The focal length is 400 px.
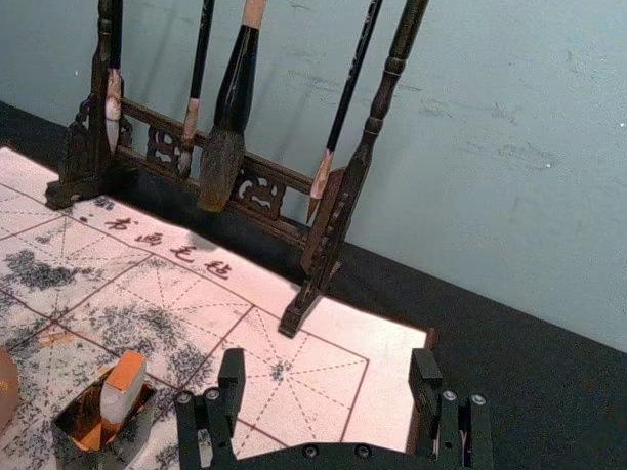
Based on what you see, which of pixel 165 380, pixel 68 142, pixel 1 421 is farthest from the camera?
pixel 68 142

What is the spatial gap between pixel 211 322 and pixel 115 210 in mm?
176

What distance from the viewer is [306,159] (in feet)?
1.479

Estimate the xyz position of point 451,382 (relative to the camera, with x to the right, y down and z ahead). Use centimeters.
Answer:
(10.7, 11.5, 31.4)

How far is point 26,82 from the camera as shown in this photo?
52.7 centimetres

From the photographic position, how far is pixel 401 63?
257 millimetres

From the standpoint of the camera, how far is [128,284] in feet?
1.017

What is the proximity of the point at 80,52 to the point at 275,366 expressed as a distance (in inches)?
17.99

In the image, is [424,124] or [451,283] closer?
[424,124]

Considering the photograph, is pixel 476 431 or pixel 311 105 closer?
pixel 476 431

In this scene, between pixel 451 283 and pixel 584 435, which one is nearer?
pixel 584 435

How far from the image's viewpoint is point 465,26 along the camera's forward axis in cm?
35.7

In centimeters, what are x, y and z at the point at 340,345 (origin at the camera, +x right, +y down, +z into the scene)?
(2.1, 8.7, 31.7)

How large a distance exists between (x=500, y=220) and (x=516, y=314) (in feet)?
0.338

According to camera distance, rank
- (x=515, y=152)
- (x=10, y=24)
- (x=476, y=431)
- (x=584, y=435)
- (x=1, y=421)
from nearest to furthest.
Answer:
(x=476, y=431) < (x=1, y=421) < (x=584, y=435) < (x=515, y=152) < (x=10, y=24)

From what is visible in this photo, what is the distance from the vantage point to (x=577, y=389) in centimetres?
34.9

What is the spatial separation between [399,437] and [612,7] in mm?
369

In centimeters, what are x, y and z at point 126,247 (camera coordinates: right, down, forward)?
(-16.4, 1.1, 35.0)

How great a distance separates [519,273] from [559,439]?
175 mm

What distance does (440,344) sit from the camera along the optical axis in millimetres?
351

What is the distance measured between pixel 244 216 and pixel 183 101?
20.8 cm

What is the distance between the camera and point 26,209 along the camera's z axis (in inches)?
14.08

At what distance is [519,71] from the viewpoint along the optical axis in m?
0.358
